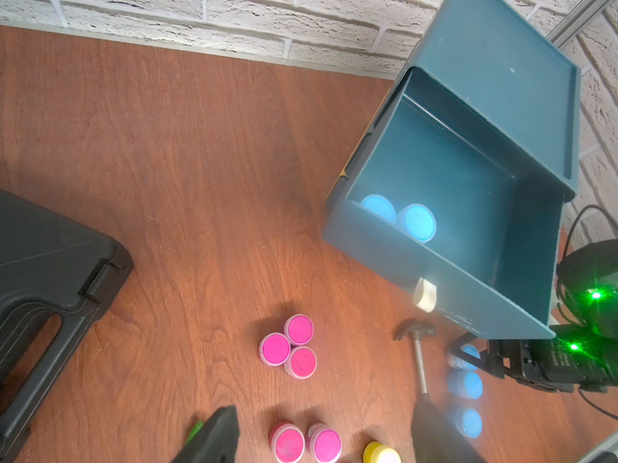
- Would the black case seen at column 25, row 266 remain out ahead of the end effector after it moves 7.1cm forward?
a) No b) Yes
- b
- Before grasping the black case, does the gripper need to go left?
a) Yes b) No
- a
